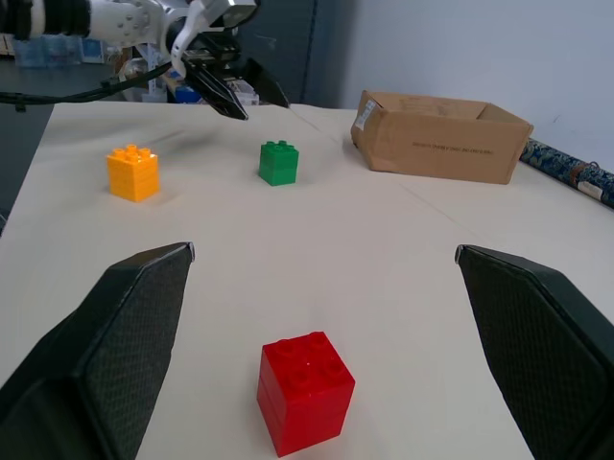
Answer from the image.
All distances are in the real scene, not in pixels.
As the crow flies, the spot at column 407, row 180 to the spot at column 112, row 159 is 13.2 inches.
The range from the camera to the spot at column 367, row 168 is 19.8 inches.
The depth of the spot at column 260, row 400 is 6.9 inches.
The 3D distance between the spot at column 145, row 334 and the spot at column 260, row 400 comes to 4.8 inches.
The real-world distance between the spot at column 367, row 168 and the spot at column 182, row 154 is approximately 9.3 inches.
Between the spot at column 182, row 154 and the spot at column 112, row 159, the one that comes first in depth is the spot at column 112, row 159.
Of the two, the spot at column 293, row 149 and the spot at column 145, row 334, the one nearest the camera is the spot at column 145, row 334.
From the lens, the spot at column 407, row 180 is about 19.0 inches away.
